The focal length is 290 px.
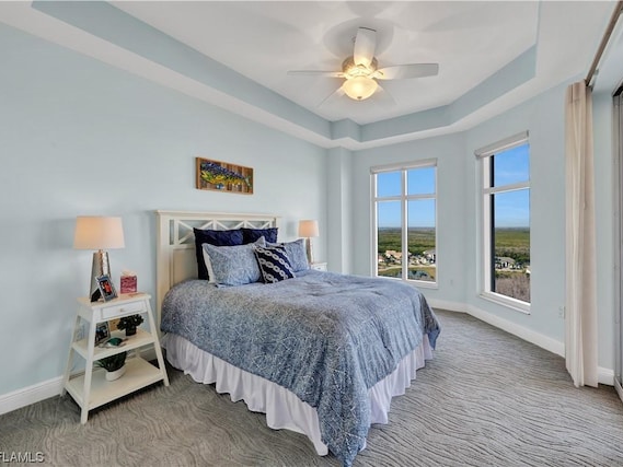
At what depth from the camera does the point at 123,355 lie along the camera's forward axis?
7.33ft

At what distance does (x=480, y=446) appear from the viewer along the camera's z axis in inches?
64.1

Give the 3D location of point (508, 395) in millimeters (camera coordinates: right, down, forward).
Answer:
(1482, 1214, 2114)

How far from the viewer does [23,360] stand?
2.10 meters

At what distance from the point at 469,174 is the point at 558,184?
1.34 meters

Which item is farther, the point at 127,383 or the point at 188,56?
the point at 188,56

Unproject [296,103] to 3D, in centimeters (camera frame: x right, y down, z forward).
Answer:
(-19, -175, 389)

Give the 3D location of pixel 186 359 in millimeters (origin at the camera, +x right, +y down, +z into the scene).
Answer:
(-1054, 1071, 2508)

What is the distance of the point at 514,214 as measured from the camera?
3.48m

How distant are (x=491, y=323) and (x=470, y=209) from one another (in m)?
1.54

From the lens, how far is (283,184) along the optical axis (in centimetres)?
418

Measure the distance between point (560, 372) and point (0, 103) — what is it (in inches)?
185

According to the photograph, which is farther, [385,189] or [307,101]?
[385,189]

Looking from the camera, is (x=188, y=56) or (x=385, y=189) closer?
(x=188, y=56)

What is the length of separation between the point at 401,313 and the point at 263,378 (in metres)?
1.10

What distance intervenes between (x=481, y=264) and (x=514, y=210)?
848mm

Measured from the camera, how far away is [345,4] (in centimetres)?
210

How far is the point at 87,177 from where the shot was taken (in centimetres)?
239

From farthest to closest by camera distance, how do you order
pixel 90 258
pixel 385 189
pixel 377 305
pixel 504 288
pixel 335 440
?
pixel 385 189 > pixel 504 288 > pixel 90 258 > pixel 377 305 > pixel 335 440

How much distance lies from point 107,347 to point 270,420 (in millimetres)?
1259

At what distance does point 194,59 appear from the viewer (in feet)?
9.02

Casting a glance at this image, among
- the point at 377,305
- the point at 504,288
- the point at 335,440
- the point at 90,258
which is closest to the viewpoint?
the point at 335,440

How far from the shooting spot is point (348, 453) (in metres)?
1.46
